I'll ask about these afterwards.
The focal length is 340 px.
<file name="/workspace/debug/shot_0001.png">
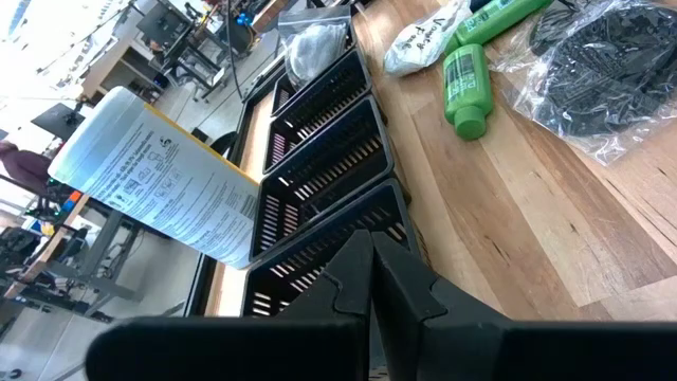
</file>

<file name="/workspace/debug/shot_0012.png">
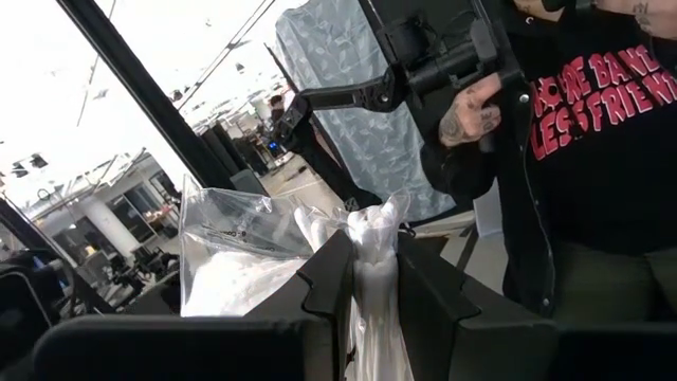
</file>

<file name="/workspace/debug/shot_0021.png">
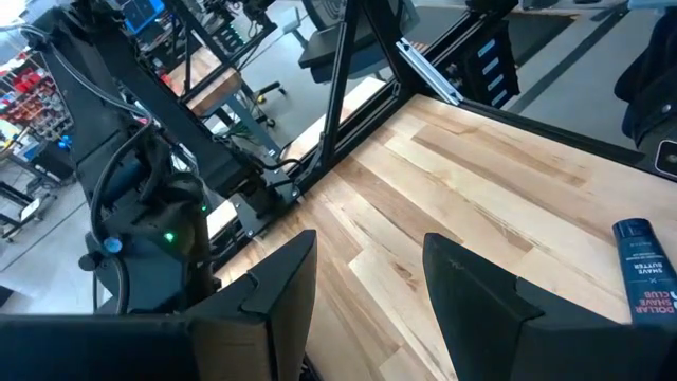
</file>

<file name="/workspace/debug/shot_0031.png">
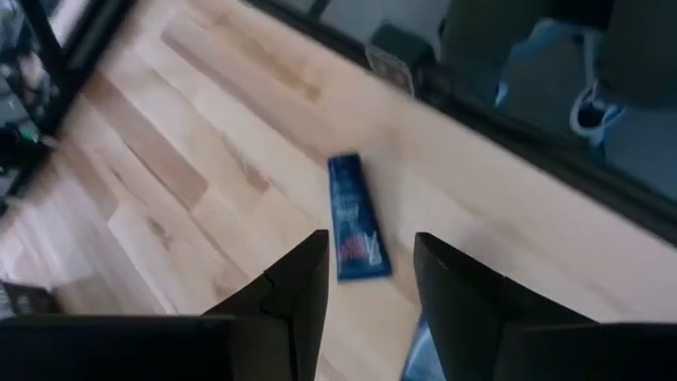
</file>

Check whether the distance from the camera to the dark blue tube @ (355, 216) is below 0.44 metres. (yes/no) Yes
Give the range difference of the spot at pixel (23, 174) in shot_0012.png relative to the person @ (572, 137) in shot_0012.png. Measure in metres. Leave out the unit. 2.37
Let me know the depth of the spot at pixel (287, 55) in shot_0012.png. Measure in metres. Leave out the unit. 2.26
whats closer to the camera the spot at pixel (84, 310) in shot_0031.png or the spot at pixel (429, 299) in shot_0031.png spot at pixel (429, 299) in shot_0031.png
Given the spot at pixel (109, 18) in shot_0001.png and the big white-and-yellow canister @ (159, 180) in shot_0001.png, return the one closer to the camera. big white-and-yellow canister @ (159, 180) in shot_0001.png
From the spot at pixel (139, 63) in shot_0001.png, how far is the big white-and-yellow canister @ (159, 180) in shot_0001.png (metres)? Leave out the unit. 5.65
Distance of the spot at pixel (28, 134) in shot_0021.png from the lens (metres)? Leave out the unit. 4.63
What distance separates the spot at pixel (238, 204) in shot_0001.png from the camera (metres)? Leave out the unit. 0.37
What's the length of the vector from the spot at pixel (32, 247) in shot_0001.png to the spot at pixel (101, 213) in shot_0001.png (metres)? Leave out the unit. 0.59
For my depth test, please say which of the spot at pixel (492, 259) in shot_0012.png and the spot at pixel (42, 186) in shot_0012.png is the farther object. spot at pixel (42, 186) in shot_0012.png
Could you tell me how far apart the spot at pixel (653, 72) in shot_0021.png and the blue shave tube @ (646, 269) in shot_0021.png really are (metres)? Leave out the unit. 0.65
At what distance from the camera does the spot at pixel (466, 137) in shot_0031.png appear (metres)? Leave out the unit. 0.26
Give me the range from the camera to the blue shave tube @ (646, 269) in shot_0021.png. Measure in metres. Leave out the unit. 0.30
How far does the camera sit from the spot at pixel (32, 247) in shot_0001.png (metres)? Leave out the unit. 2.60
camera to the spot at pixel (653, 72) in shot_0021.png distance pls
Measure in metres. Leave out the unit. 0.71
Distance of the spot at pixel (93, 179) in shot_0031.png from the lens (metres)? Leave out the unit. 0.44
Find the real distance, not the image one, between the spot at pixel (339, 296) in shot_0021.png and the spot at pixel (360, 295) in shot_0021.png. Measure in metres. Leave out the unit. 0.03
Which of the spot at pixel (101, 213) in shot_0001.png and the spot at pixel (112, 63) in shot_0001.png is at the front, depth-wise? spot at pixel (101, 213) in shot_0001.png
